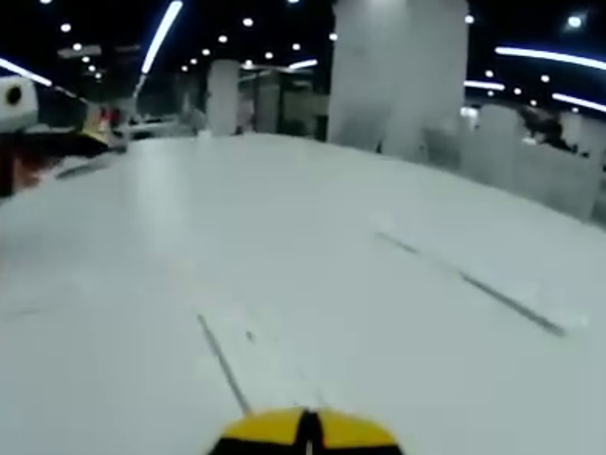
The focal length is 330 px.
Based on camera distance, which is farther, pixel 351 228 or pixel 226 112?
pixel 226 112

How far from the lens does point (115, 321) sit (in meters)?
0.192

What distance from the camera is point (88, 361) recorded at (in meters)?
0.153

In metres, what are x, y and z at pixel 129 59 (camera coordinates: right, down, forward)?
(-3.155, -3.148, 4.755)

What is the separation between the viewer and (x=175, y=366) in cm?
16.1

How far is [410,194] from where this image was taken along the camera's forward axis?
1.820 ft

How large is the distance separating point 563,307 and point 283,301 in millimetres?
256

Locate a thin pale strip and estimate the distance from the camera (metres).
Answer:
[223, 362], 0.168 metres

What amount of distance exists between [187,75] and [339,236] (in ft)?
20.270

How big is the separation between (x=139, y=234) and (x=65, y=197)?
0.331 meters

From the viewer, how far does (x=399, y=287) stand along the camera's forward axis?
10.02 inches

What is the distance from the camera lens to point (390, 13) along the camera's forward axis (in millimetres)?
2502

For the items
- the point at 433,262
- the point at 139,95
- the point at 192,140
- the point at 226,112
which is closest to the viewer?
the point at 433,262

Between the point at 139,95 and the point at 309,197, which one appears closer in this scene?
the point at 309,197

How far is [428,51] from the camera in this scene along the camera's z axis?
2590 millimetres

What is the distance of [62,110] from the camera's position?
13.608 feet

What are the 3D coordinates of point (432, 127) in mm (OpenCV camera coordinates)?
(1015, -807, 2350)

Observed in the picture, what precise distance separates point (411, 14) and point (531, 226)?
286.6 cm
